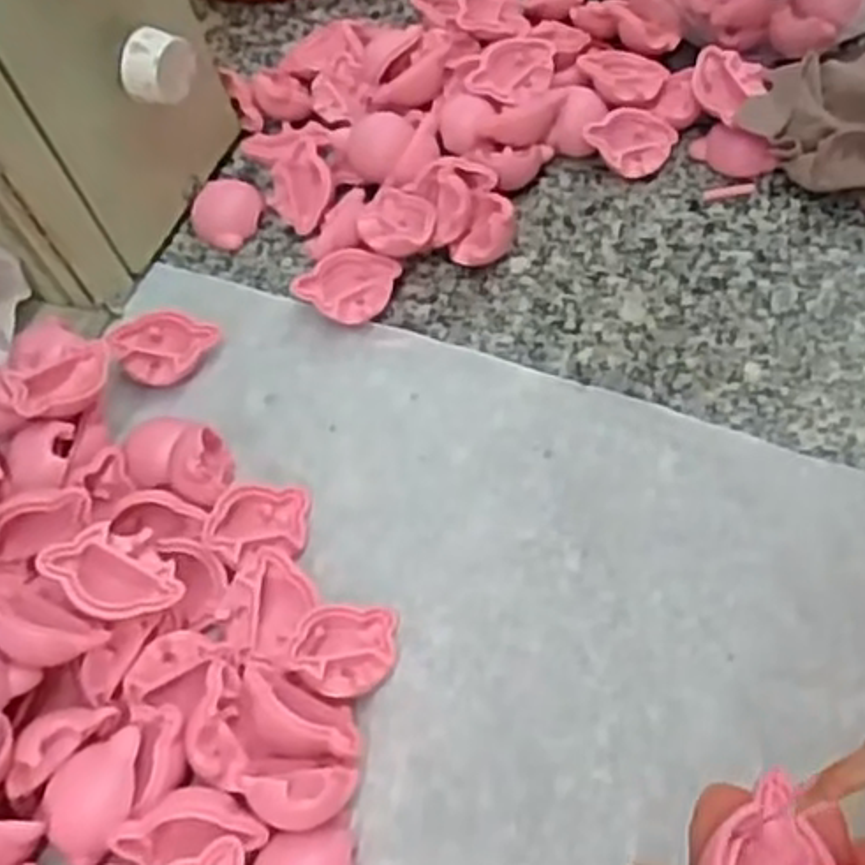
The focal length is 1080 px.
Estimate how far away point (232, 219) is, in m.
0.425
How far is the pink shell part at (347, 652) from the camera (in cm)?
31.8
